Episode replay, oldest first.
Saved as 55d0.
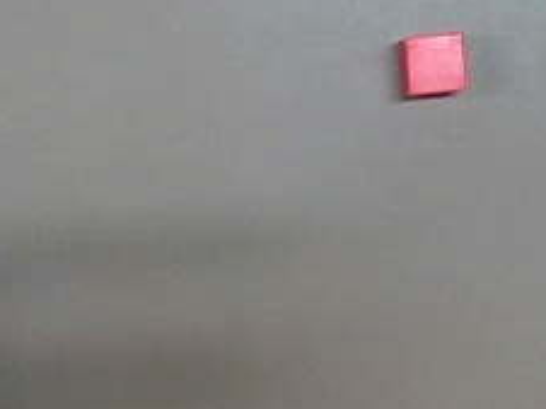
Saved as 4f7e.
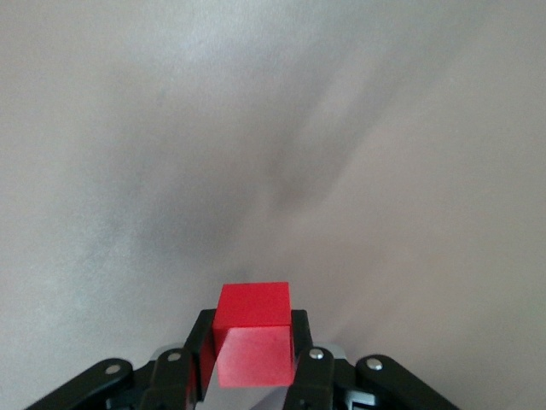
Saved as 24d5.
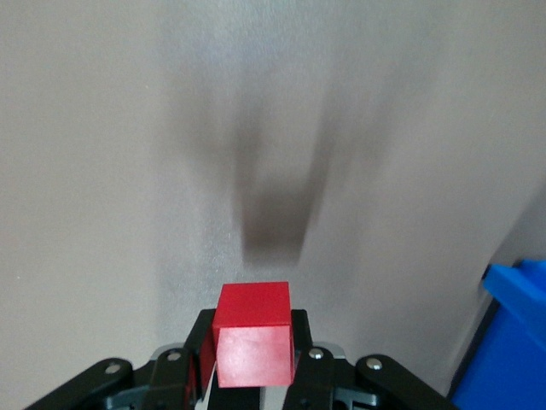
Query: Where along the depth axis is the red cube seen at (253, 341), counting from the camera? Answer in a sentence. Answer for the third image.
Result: The red cube seen at (253, 341) sits about 5.5 inches away.
